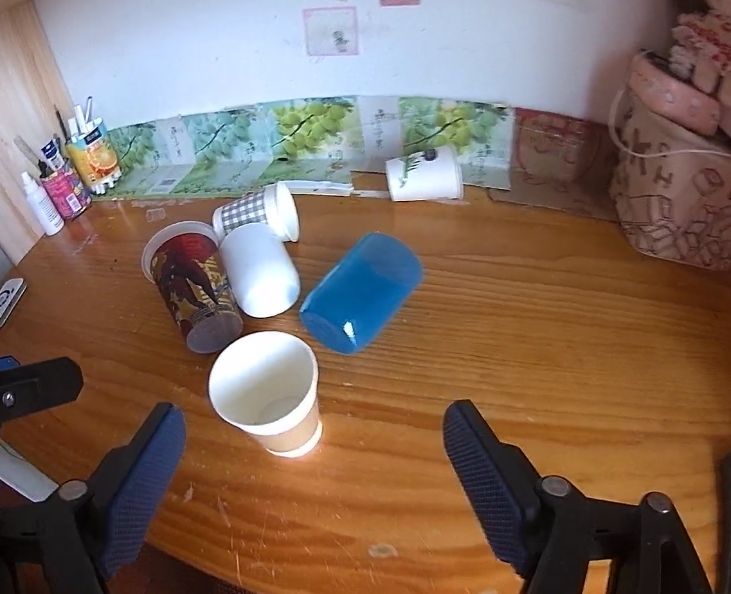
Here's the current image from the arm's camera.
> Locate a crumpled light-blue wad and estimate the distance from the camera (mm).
This image doesn't seem to have a crumpled light-blue wad in it.
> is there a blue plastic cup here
Yes
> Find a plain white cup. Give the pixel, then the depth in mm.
[259, 267], 358 millimetres
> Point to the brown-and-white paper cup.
[268, 391]
